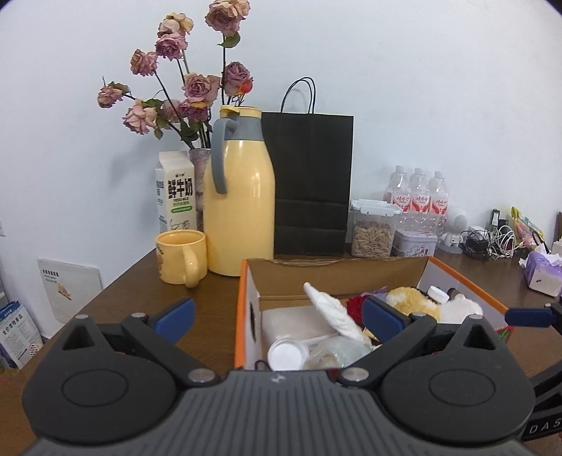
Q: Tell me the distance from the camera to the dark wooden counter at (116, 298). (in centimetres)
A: I'd say 37.0cm.
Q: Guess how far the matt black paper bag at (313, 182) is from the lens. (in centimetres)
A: The depth is 57.6cm.
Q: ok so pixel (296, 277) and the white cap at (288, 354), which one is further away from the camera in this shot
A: The more distant is pixel (296, 277).
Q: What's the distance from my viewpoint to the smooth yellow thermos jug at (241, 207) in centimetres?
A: 44.9cm from the camera.
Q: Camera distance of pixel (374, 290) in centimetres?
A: The depth is 42.3cm.
